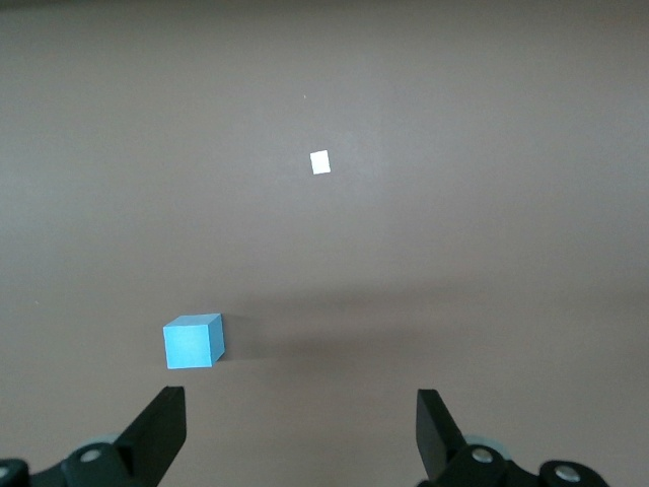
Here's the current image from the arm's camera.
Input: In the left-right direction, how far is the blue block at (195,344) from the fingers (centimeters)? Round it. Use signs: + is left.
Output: 17
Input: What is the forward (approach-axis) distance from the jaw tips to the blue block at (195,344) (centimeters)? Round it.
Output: 35
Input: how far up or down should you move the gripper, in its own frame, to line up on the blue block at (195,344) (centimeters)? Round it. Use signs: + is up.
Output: -10
